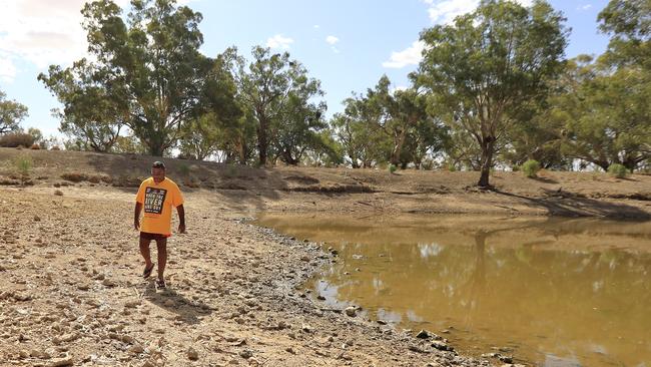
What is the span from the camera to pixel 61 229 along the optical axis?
36.7 ft

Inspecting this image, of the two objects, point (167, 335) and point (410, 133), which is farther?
point (410, 133)

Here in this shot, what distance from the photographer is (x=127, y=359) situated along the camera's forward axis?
13.7 feet

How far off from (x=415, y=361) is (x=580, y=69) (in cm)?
4870

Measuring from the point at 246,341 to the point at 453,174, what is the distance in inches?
1322

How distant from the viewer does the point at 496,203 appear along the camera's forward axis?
3066 cm

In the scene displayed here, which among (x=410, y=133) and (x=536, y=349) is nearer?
(x=536, y=349)

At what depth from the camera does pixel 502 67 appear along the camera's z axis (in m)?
29.4

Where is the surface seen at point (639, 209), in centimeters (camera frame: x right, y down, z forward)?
(1991, 162, 2856)

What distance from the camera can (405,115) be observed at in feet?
151

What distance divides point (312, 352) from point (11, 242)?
22.3ft

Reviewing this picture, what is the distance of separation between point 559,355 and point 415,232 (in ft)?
44.5

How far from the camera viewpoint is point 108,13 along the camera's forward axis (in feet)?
117

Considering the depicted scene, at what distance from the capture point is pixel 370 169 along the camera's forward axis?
37594 millimetres

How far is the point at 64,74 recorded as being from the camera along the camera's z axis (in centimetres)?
3634

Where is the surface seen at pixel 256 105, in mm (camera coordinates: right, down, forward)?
(-6653, -7527, 43688)

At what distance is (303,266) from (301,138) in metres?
36.6

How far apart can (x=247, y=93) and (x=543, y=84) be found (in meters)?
25.7

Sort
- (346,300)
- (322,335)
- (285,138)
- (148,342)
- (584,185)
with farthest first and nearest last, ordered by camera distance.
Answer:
(285,138)
(584,185)
(346,300)
(322,335)
(148,342)

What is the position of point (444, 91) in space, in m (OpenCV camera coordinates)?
(8.45, -6.52, 32.06)

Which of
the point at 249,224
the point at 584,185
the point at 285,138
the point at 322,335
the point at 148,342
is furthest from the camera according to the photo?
the point at 285,138

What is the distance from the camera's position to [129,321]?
5.23m

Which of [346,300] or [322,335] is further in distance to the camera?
[346,300]
